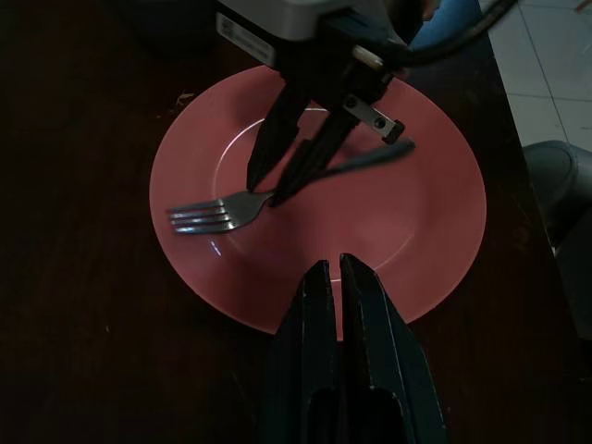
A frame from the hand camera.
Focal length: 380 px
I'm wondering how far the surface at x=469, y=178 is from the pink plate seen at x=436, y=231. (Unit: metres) 0.043
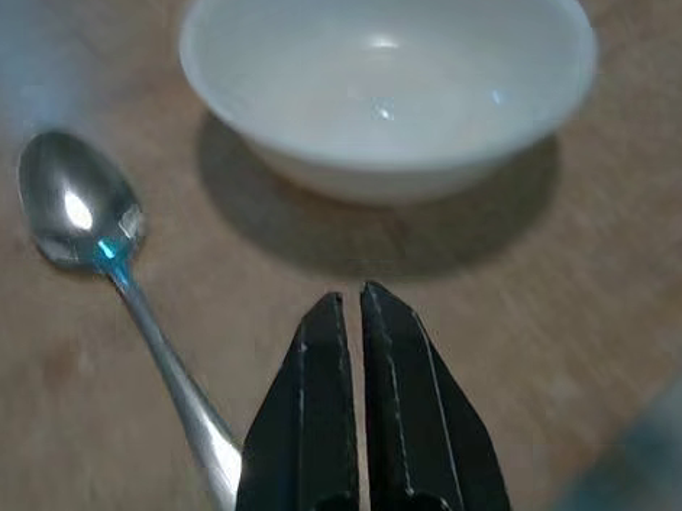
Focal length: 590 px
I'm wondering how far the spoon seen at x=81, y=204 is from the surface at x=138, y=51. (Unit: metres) 0.102
